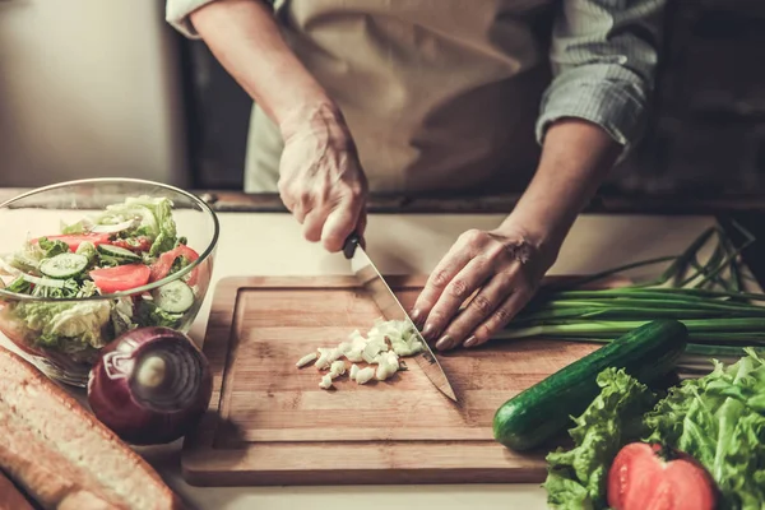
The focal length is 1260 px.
Operator: Quick question, how long is the tomato slice near (78, 239)? Answer in centimetres. Just the number.
Robot: 6.4
Operator: Quick question, how long is the cucumber slice near (64, 265)? Answer in centimetres. Just the number.
Robot: 3.9
Operator: Quick one: is the red onion near (151, 385) under 20 cm wide? Reply YES or NO.
Robot: YES
Operator: Say how far the red onion near (151, 385) is from the cucumber slice near (64, 265). Answer in centimetres. Just the number.
Robot: 14.9
Operator: Could you estimate how far the whole cucumber is from the camera? Answer in centimetres. Just the number.
Robot: 100.5
Operator: Which one is deeper in the image, the red onion near (151, 385) or the kitchen knife?
Robot: kitchen knife
